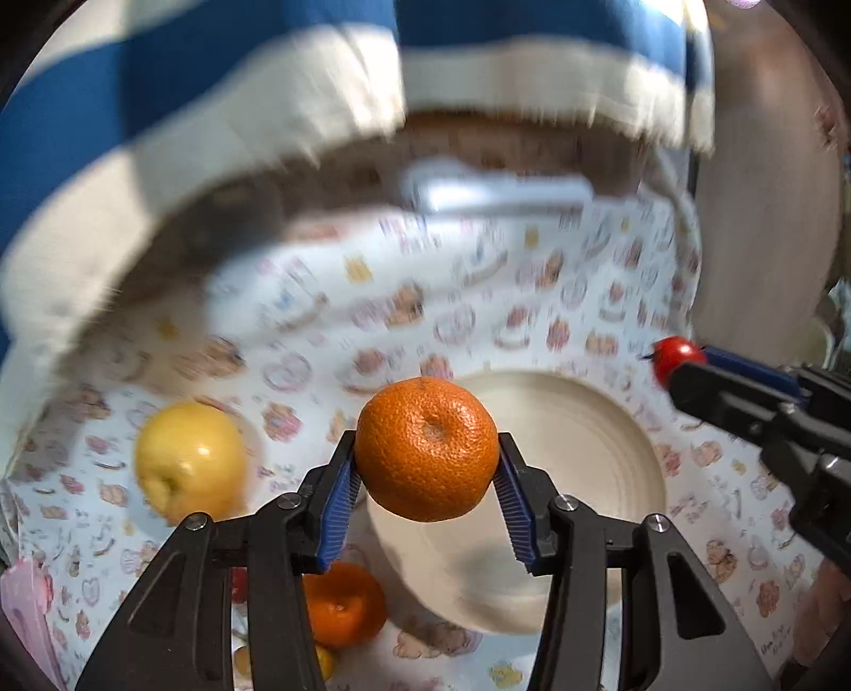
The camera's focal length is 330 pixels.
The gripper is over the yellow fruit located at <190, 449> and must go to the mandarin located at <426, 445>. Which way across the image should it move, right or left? Right.
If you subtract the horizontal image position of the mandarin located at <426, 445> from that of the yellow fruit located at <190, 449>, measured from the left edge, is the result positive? No.
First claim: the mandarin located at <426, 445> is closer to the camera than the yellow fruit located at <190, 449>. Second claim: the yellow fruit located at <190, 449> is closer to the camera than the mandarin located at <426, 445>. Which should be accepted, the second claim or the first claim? The first claim.
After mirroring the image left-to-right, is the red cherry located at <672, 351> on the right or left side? Left.
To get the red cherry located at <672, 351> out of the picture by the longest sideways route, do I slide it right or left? Left.
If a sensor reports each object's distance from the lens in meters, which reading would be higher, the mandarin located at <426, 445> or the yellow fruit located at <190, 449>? The yellow fruit.
